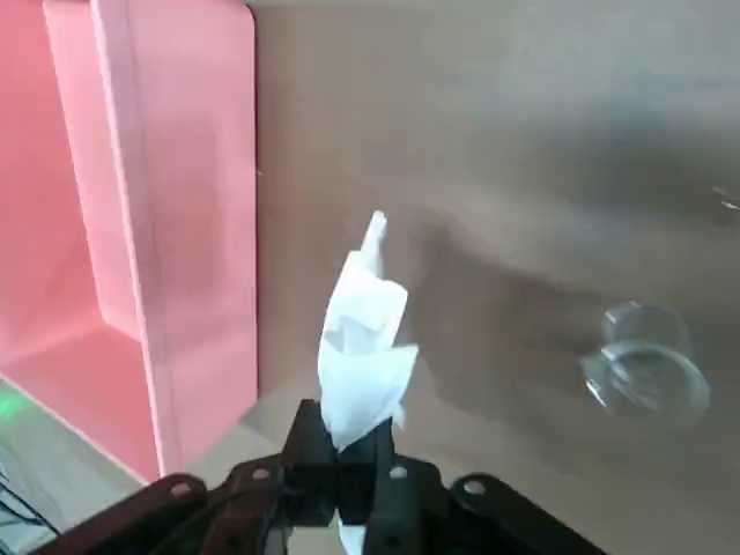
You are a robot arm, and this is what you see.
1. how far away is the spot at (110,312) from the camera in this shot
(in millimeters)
Around 464 millimeters.
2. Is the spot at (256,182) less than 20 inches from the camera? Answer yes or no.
Yes.
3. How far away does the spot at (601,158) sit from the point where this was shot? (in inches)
Around 7.8 inches.
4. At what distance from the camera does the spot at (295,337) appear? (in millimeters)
Around 337 millimeters.
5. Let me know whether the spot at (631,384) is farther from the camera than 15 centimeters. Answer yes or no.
Yes.
